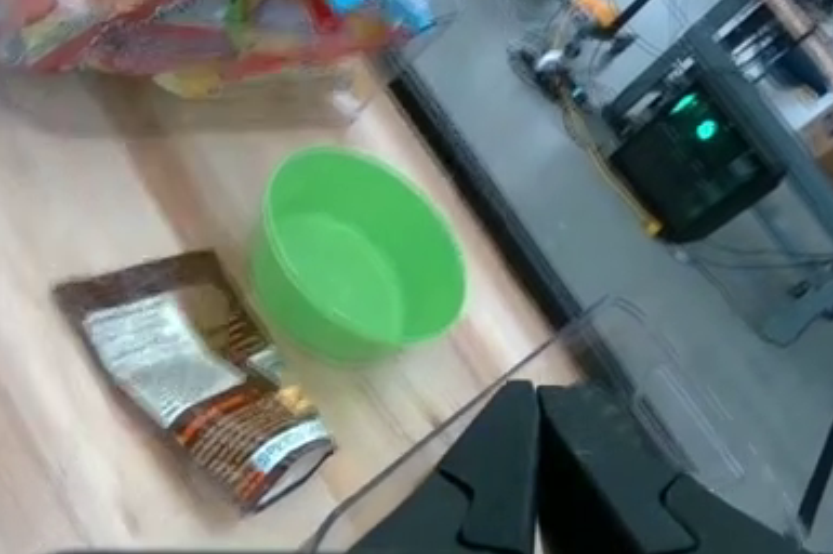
**How much jaw opening does the brown packet near x=180, y=347 require?
A: 1.7 in B: 2.6 in C: 1.1 in**
B: 2.6 in

**Using depth, how far is the matt green plastic bowl near x=358, y=275 from the brown packet near x=180, y=347?
A: 4.6 in B: 7.5 in**
A: 4.6 in

**Give the depth of the brown packet near x=180, y=347 relative to the camera.
A: 6.0 in B: 12.2 in**
B: 12.2 in

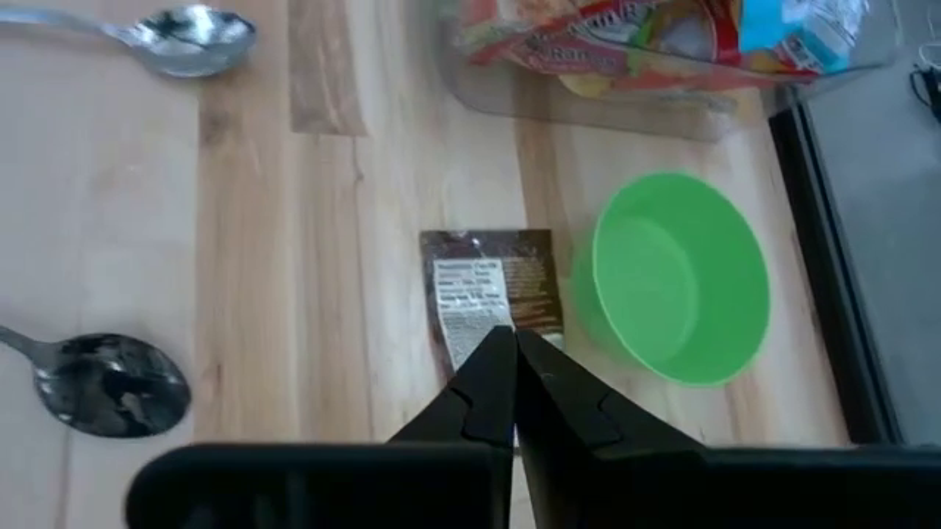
**How much jaw opening does the matt green plastic bowl require?
A: 6.2 in B: 9.0 in C: 12.9 in D: 4.3 in**
D: 4.3 in

**Using depth, how far is the matt green plastic bowl near x=668, y=274 from the brown packet near x=491, y=287?
A: 4.8 in B: 8.4 in C: 2.8 in**
A: 4.8 in

**Give the depth of the brown packet relative to the camera.
A: 7.3 in B: 10.6 in**
B: 10.6 in

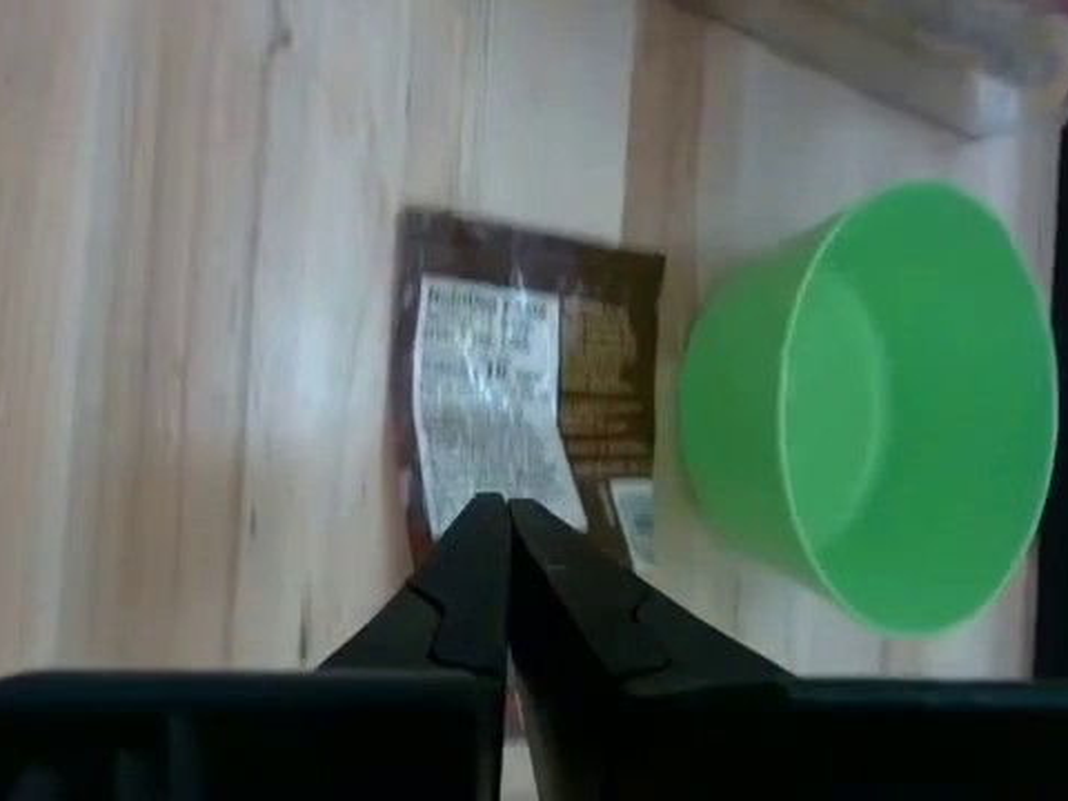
**Using depth, how far is the matt green plastic bowl near x=868, y=399 from the brown packet near x=526, y=308?
A: 3.5 in B: 5.4 in**
B: 5.4 in

**Give the depth of the brown packet relative to the camera.
A: 7.3 in B: 4.7 in C: 17.6 in D: 11.3 in**
A: 7.3 in

